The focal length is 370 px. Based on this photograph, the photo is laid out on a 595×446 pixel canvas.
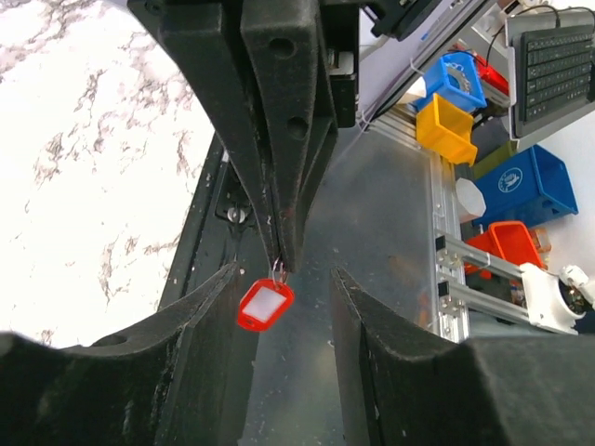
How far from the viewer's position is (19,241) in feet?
1.498

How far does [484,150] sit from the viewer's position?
8.465 ft

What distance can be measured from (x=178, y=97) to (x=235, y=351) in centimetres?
45.4

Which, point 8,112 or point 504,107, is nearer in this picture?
point 8,112

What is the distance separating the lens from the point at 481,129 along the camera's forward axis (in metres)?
2.610

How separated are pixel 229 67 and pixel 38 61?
2.025ft

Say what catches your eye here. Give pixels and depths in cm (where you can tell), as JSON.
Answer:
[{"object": "red keyring", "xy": [265, 305]}, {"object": "tiny silver keys", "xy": [278, 270], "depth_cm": 18.1}]

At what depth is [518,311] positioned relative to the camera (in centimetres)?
82.9

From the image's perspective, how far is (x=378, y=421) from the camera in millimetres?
61

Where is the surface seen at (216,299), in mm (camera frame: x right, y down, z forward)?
(-24, 21, 104)

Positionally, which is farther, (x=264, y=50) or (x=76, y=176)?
(x=76, y=176)

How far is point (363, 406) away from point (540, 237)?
259.6 centimetres

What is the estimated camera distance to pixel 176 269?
1.763ft

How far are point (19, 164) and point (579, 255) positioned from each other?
2501mm

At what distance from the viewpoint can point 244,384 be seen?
1.696 ft

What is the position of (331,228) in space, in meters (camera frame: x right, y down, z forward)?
(0.061, 0.001, 0.705)

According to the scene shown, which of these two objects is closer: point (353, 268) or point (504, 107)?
point (353, 268)

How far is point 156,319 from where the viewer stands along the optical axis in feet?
0.296
